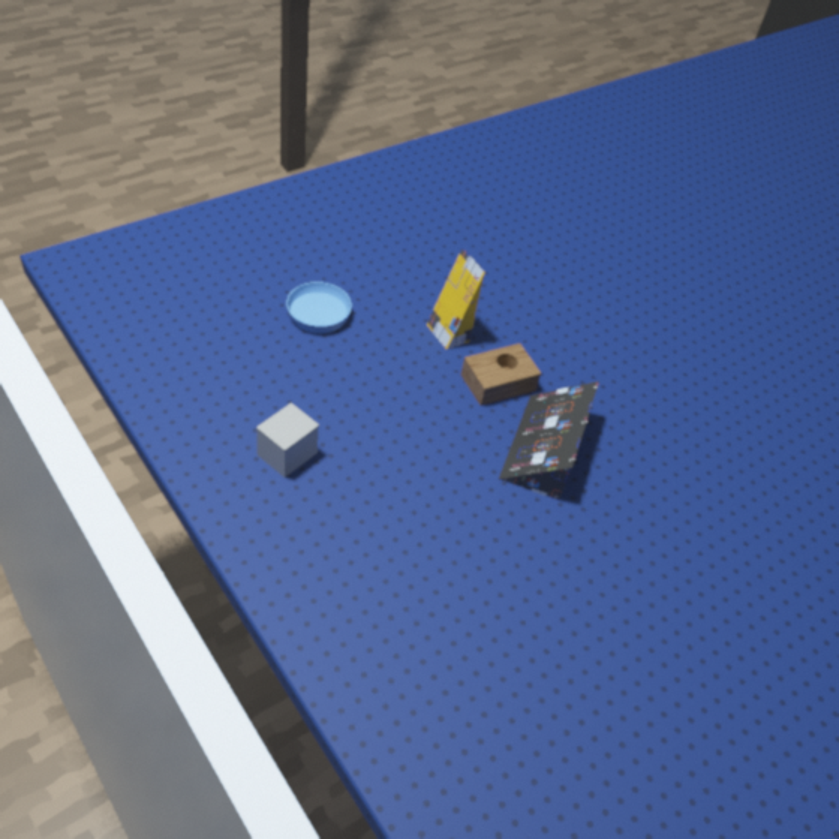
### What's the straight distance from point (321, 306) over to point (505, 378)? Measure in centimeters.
24.4

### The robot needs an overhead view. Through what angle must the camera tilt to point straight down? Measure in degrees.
41

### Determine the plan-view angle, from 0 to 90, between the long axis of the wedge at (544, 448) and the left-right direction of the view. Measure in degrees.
70

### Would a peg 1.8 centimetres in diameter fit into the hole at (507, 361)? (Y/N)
Y

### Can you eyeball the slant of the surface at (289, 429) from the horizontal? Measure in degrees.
0

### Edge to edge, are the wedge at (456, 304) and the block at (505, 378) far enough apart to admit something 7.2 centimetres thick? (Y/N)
N

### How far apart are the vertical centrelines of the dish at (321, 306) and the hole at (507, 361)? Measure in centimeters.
23.3

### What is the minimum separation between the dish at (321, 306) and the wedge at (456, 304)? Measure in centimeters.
9.3

